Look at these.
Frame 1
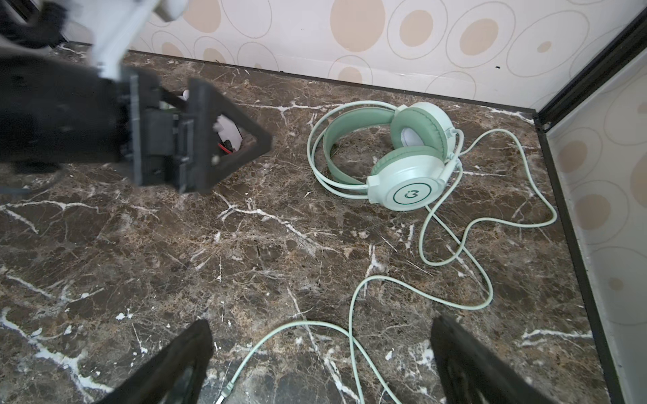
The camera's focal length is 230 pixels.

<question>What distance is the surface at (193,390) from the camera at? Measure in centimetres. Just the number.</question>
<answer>8.2</answer>
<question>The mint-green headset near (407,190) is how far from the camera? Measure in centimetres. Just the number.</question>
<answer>30.6</answer>
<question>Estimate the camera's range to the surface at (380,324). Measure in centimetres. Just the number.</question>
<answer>29.3</answer>
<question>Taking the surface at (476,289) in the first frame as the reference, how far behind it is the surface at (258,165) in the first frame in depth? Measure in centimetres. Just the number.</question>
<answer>9.0</answer>
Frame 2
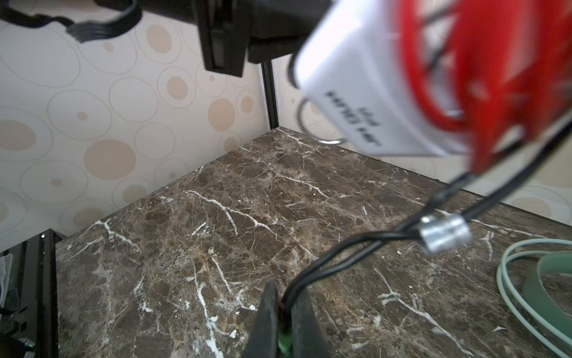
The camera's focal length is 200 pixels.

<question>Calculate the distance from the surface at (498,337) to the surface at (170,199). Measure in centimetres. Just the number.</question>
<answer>65.1</answer>
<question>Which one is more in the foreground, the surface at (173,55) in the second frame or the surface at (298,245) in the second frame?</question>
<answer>surface at (298,245) in the second frame</answer>
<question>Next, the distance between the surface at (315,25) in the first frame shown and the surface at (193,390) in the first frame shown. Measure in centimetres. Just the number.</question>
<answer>53.7</answer>
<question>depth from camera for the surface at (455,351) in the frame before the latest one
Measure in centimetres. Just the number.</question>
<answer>7.8</answer>
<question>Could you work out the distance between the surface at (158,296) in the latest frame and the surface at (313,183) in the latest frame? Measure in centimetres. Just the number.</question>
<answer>38.4</answer>
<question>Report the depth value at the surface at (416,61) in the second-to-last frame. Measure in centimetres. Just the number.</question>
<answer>46.6</answer>
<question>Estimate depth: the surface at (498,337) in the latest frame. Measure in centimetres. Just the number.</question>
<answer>25.6</answer>
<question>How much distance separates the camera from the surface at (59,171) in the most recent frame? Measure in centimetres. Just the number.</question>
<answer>46.3</answer>
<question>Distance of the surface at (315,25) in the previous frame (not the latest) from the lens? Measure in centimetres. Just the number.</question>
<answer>45.1</answer>
